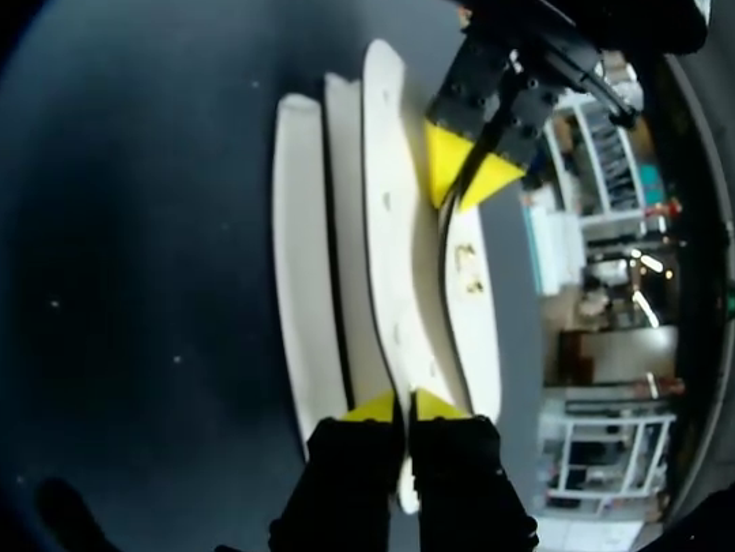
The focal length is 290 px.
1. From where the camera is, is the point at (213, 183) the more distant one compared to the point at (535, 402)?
no
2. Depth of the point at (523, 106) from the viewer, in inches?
4.0
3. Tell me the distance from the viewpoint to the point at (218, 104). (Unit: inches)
4.2
